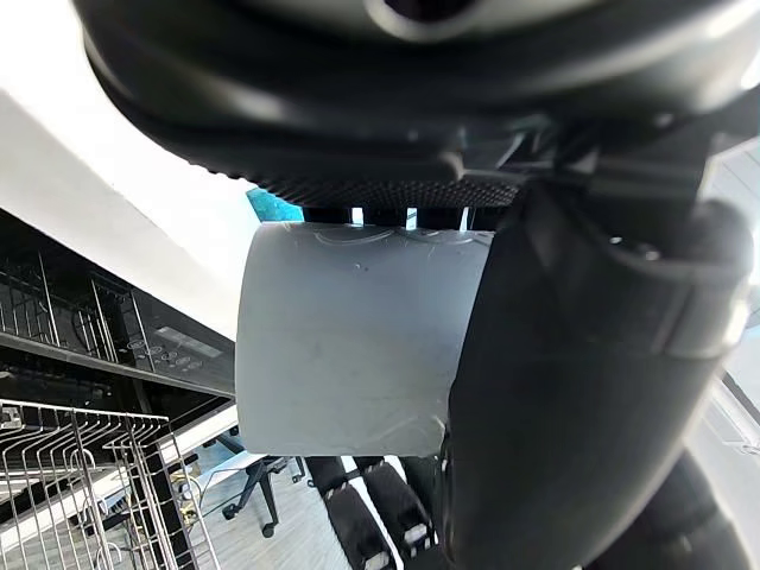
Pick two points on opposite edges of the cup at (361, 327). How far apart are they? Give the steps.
Physical span ≈ 5.9 cm
Edges: (354, 456), (367, 225)
Apparent span = √((367 - 354)² + (456 - 225)²) = 231 px
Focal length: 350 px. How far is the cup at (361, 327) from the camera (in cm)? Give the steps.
Depth = focal length · physical span / apparent span = 350 · 5.9 / 231 = 8.9 cm
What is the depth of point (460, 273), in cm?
8.7
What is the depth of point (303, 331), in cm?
8.4
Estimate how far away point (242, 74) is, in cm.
4.3
